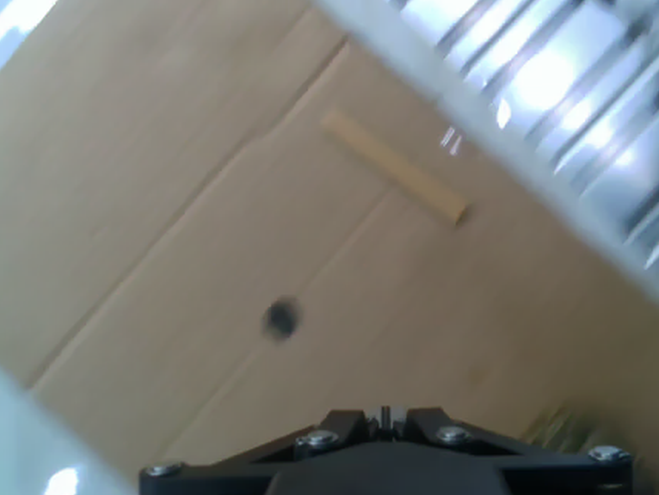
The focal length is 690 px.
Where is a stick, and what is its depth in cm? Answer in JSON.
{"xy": [394, 167], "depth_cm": 42.6}
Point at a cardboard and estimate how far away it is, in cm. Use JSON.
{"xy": [179, 187], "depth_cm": 42.4}
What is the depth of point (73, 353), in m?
0.423
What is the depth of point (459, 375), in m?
0.421
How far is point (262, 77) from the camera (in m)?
0.426
